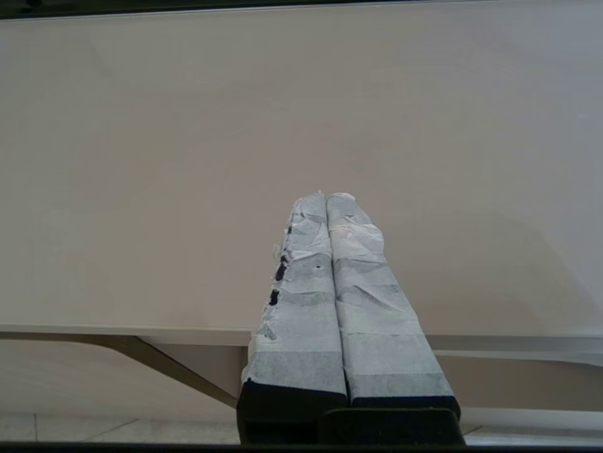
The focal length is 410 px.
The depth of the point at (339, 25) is 338 millimetres.
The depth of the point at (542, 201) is 243 millimetres.
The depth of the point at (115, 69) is 320 millimetres.
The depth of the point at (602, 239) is 228 millimetres.
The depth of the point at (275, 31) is 337 millimetres.
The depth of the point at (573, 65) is 308 millimetres.
